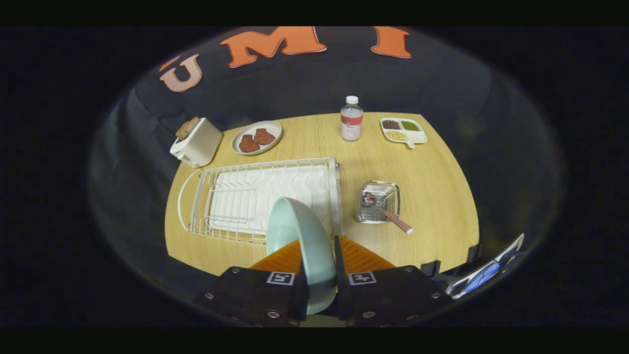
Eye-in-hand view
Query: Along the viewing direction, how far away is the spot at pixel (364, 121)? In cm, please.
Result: 52.7 cm
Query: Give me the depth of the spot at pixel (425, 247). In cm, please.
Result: 31.0 cm
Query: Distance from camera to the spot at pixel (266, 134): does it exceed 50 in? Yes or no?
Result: no
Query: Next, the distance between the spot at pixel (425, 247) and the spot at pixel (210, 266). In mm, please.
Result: 612 mm
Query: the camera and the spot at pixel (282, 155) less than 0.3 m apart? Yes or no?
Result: no
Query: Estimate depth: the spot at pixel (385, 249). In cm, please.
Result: 32.7 cm
